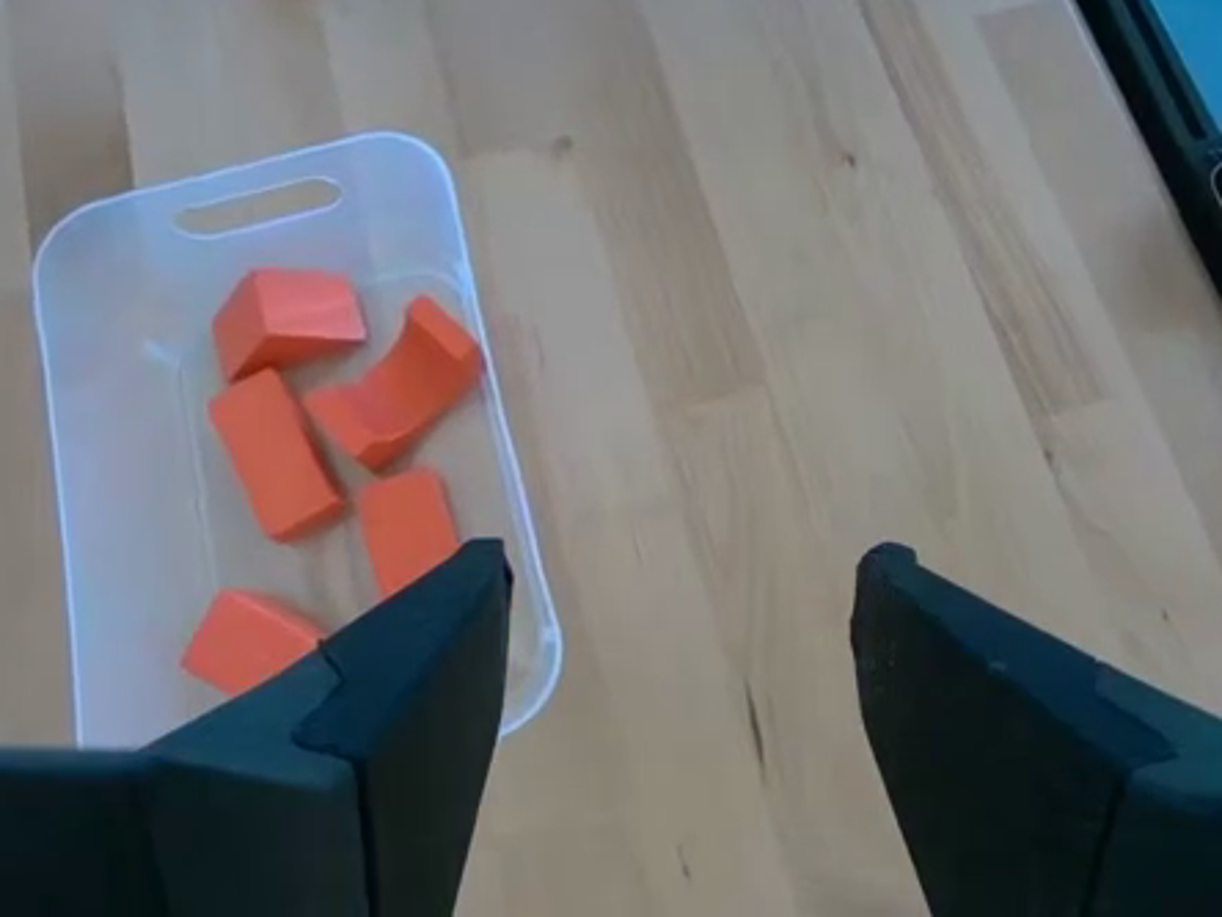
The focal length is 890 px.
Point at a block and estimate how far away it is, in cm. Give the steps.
Pixel: (254, 411)
Edge pixels: (239, 380), (310, 530)
Span in the image = √((310 - 239)² + (530 - 380)²) = 166 px
Physical span ≈ 6.5 cm
Depth = focal length · physical span / span in the image = 890 · 6.5 / 166 = 34.8 cm
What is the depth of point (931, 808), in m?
0.082
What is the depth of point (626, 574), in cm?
33.6
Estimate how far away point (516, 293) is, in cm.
37.0
